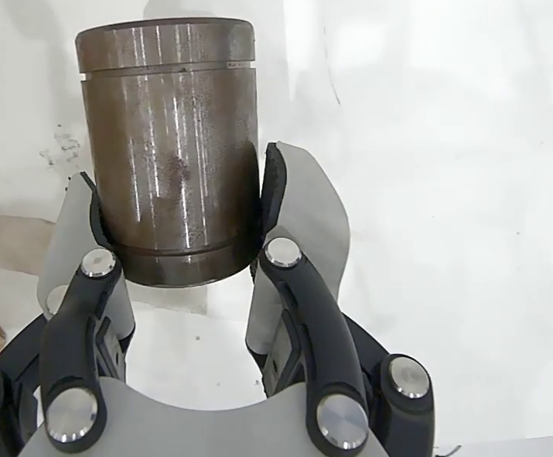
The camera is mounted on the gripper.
**Question:** What depth would a depth sensor at the camera report for the spot at x=445, y=414, in metres?
**Answer:** 0.267 metres.

**Question:** What depth would a depth sensor at the camera report for the spot at x=249, y=58, in metres?
**Answer:** 0.098 metres.

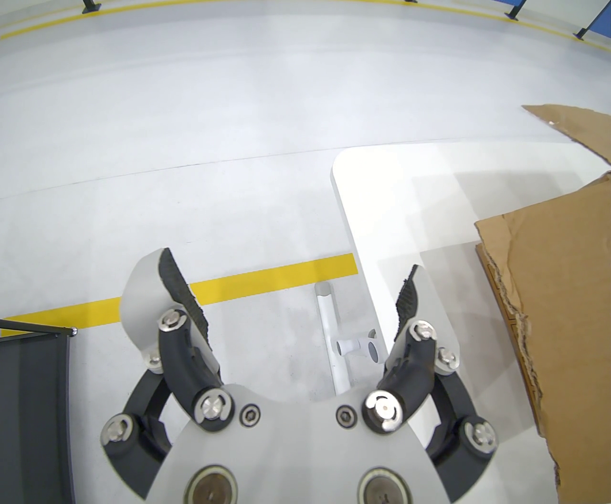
**Question:** What depth would a depth sensor at the camera report for the spot at x=148, y=37, in metres?
**Answer:** 1.454 metres.

**Question:** What depth would a depth sensor at the camera report for the spot at x=292, y=424, in metres?
**Answer:** 0.058 metres.

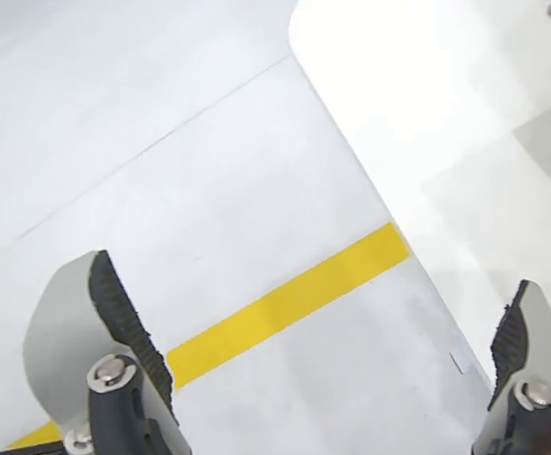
**Question:** What depth would a depth sensor at the camera report for the spot at x=225, y=80, in metres?
**Answer:** 1.235 metres.

**Question:** What depth would a depth sensor at the camera report for the spot at x=222, y=386, in metres?
**Answer:** 0.914 metres.

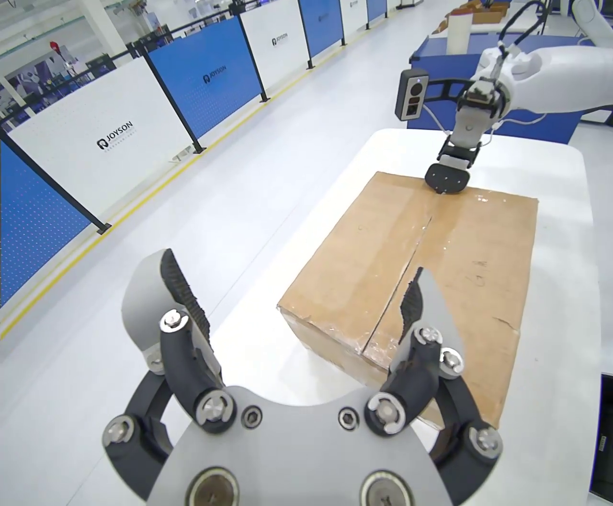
**Question:** What depth would a depth sensor at the camera report for the spot at x=210, y=305, in metres?
**Answer:** 1.372 metres.

**Question:** What depth would a depth sensor at the camera report for the spot at x=222, y=122, in metres?
**Answer:** 3.160 metres.

